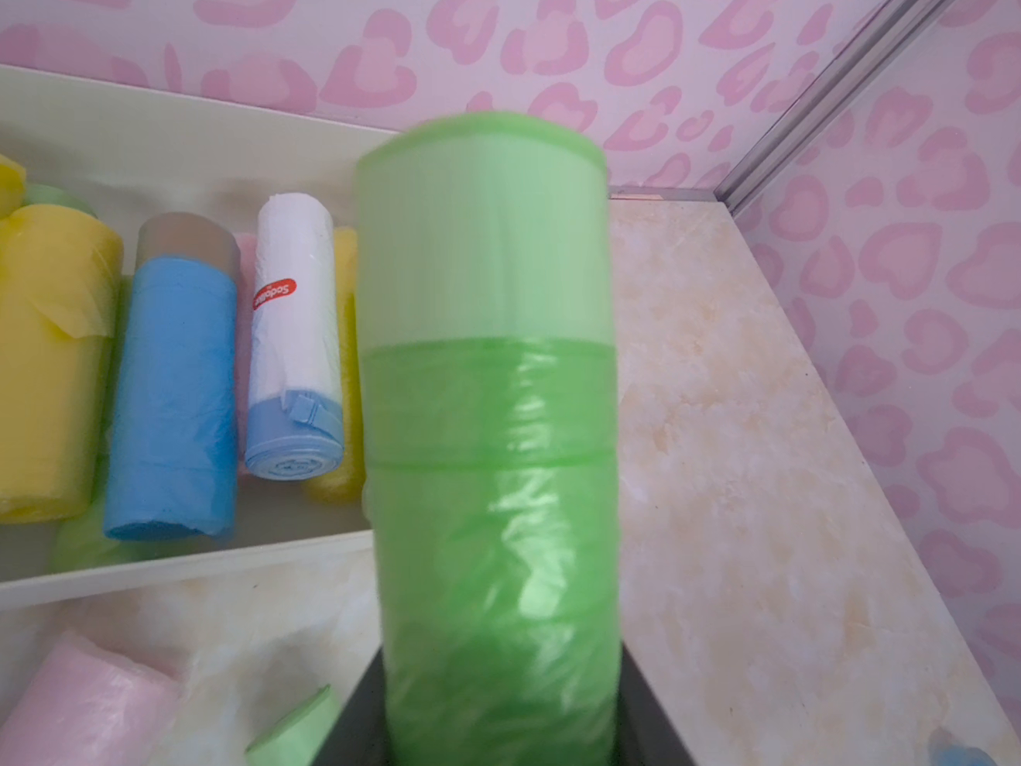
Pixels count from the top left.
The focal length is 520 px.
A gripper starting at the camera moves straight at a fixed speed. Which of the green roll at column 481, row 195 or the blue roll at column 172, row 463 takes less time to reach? The green roll.
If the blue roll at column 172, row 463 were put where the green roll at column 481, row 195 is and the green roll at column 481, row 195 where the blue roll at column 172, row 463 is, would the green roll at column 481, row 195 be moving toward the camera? No.
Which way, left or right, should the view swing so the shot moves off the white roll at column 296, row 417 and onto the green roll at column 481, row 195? Right.
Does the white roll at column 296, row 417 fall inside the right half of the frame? No.
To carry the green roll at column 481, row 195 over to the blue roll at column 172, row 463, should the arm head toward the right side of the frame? No.
